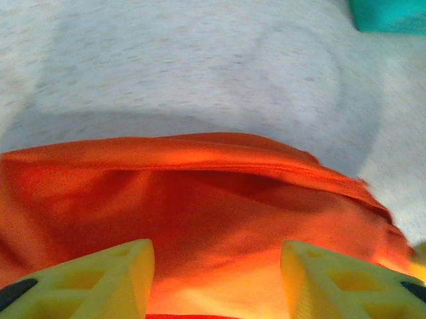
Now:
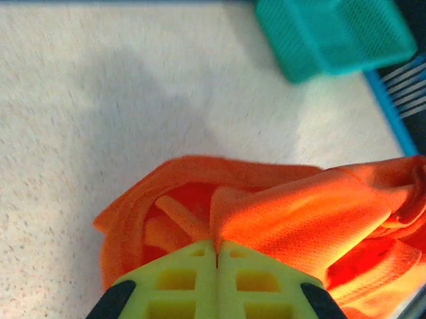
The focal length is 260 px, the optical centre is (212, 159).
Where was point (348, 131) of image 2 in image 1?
[415, 109]
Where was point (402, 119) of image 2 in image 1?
out of view
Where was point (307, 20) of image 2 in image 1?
out of view
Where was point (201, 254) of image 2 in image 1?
on the gripper
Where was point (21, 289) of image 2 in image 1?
out of view
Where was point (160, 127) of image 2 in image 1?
[177, 30]
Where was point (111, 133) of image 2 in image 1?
[99, 15]
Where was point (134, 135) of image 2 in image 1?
[135, 28]
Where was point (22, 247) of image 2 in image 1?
out of view
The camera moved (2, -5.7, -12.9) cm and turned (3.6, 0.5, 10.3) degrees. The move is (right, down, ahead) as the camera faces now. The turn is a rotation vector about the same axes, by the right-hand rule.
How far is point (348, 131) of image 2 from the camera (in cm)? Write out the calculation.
Same point in image 1: (415, 109)
Lens distortion: small
Without the rotation = (415, 109) rotated by (-3.6, -0.5, -10.3) degrees = (398, 92)
Shift in x = 398 − 348 = 50 px
Pixels from centre = 398 − 212 = 186 px
Depth = (focal length × move right − pixels from centre × move ahead) / shift = (260 × 2 − 186 × (-12.9)) / 50 = (520 − (-2399.4)) / 50 = 2919.4 / 50 = 58.4 cm
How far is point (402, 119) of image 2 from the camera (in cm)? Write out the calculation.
Same point in image 1: out of view, so can't triangulate
Depth by eye ≈ 68.4 cm
